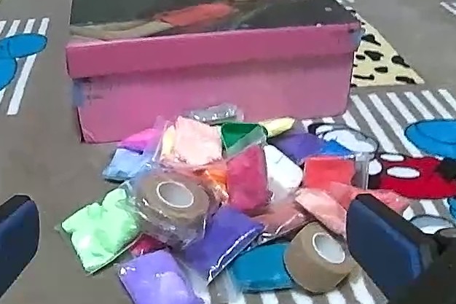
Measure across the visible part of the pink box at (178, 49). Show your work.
True size ≈ 29.3 cm
Opposite edges: (66, 61), (361, 31)
Apparent size = √((361 − 66)² + (61 − 31)²) = 297 px
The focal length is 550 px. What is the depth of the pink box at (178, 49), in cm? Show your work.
Depth = focal length × true size / apparent size = 550 × 29.3 / 297 = 54.3 cm
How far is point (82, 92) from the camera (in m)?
0.518
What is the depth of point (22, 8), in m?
0.900
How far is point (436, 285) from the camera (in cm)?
7.7
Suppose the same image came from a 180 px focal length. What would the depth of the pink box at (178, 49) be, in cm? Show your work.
Depth = focal length × true size / apparent size = 180 × 29.3 / 297 = 17.8 cm
